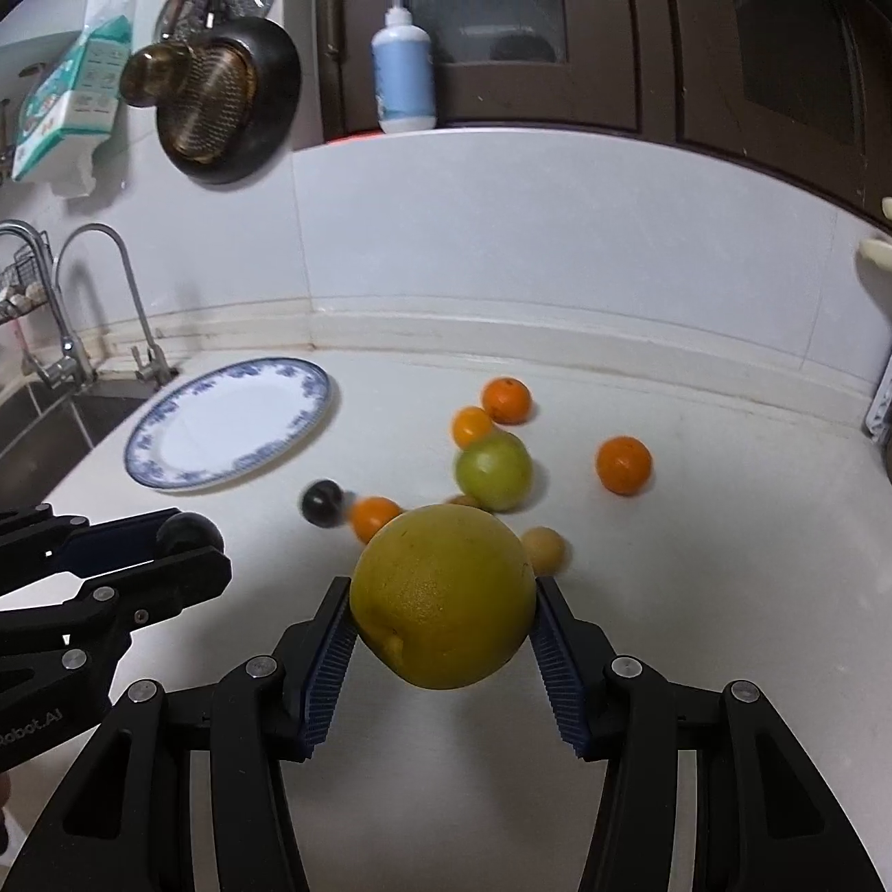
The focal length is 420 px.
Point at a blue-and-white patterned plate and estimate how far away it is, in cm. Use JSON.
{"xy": [239, 416], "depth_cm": 37.2}
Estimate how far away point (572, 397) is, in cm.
37.9
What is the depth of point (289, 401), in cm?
38.4
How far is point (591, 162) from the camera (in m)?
0.293
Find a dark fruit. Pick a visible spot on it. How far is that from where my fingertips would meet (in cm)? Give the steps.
Where the fingertips would meet: at (446, 588), depth ≈ 12.9 cm
Dark fruit: at (324, 499), depth ≈ 25.7 cm
Forward = object depth − fingertip depth = 25.7 − 12.9 = 12.8 cm
Right of the fingertips ≈ -7.5 cm
Down from the fingertips ≈ -1.9 cm
Straight-line distance = √(forward² + right² + down²) = √(12.8² + (-7.5)² + (-1.9)²) = 15.0 cm
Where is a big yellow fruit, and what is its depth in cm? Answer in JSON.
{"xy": [442, 593], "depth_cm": 9.1}
